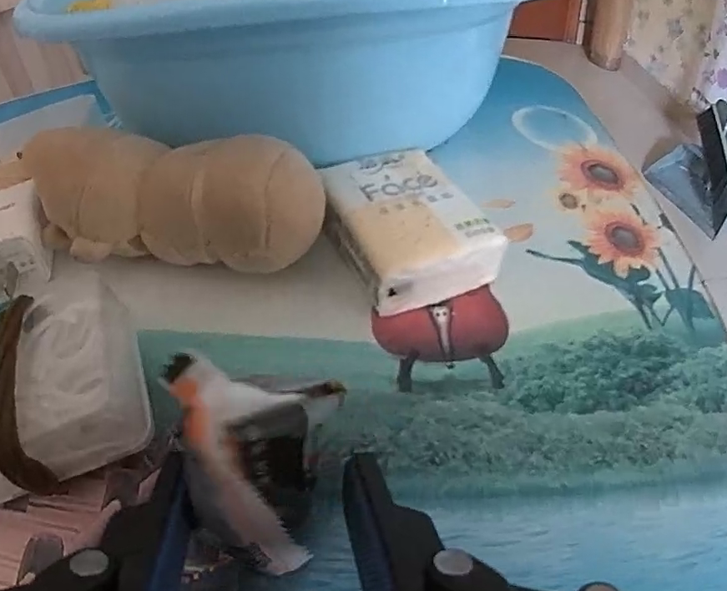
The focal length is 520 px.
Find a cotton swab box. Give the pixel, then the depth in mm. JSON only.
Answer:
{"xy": [34, 387], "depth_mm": 108}

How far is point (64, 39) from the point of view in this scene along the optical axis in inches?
4.85

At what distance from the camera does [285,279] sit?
173 mm

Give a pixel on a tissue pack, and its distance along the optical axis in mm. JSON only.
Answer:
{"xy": [410, 220], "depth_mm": 161}

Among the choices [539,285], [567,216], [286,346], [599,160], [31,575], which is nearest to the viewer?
[31,575]

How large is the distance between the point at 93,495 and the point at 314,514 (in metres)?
0.062

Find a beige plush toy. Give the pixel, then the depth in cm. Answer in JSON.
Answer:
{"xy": [184, 212], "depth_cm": 14.5}

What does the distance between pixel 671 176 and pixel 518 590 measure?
134.4 centimetres

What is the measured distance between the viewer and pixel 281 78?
15.0cm

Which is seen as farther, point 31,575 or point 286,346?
point 286,346

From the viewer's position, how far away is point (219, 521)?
0.331ft

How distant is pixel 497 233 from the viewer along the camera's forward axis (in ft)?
0.524

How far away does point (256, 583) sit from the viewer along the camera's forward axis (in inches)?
4.24

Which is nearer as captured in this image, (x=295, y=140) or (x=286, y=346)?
(x=286, y=346)

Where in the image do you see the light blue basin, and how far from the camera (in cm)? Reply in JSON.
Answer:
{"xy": [293, 37], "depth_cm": 13.5}

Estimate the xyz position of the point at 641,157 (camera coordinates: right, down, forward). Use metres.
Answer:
(0.747, -0.368, 1.184)

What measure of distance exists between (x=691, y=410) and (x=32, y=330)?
0.203 meters

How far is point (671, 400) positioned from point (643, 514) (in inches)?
1.65

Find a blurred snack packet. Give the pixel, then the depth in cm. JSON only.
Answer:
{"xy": [251, 437], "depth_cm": 10.1}

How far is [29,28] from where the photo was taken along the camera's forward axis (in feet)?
0.426

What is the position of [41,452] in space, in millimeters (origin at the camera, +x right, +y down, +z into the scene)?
(-76, 37, 101)

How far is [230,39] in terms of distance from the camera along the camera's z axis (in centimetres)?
13.2
